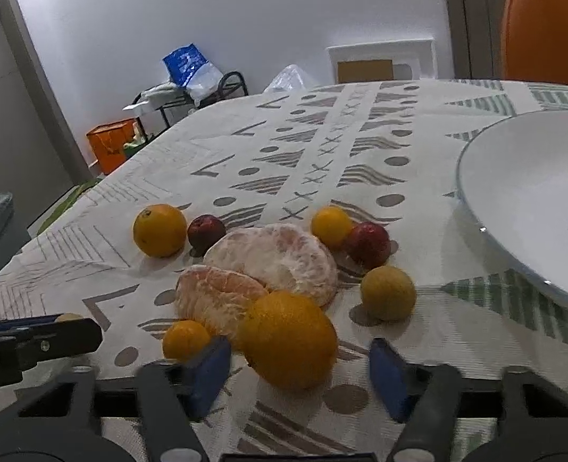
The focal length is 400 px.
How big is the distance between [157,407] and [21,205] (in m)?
2.791

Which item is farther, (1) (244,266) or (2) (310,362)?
(1) (244,266)

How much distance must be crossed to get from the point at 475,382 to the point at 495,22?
5.396ft

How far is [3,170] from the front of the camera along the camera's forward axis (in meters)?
2.101

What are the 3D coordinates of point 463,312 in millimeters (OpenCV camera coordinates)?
(84, 38, 169)

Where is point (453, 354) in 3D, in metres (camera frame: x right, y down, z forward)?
(0.073, 0.053, 0.155)

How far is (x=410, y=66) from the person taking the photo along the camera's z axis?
4.934 feet

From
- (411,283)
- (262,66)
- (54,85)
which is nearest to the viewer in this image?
(411,283)

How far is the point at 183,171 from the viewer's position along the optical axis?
382 millimetres

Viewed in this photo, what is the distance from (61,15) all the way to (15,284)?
8.439 feet

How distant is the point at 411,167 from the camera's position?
0.908 feet

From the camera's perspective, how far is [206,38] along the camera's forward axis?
1821 mm

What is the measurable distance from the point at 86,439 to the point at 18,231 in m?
1.661

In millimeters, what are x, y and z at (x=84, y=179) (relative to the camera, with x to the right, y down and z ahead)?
(-1443, -387, 2607)

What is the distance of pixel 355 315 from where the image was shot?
0.190 metres

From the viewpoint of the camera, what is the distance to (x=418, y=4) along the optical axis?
1.344 meters

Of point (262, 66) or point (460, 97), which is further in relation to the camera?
point (262, 66)

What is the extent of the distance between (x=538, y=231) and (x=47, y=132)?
2923 mm

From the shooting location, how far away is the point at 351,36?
155.3 centimetres

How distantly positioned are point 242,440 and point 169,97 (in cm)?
203.2

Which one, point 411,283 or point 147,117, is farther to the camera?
point 147,117

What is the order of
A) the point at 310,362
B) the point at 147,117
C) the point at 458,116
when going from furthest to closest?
the point at 147,117, the point at 458,116, the point at 310,362

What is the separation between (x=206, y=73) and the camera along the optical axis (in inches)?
71.68
